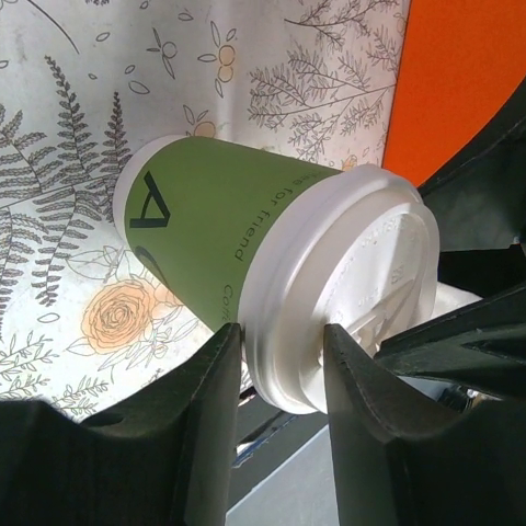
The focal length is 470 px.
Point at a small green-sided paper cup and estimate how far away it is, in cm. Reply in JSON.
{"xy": [205, 191], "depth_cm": 16.7}
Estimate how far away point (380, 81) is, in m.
0.318
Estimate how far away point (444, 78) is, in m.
0.310
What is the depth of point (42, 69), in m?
0.164
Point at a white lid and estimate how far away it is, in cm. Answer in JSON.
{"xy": [344, 262], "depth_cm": 13.5}
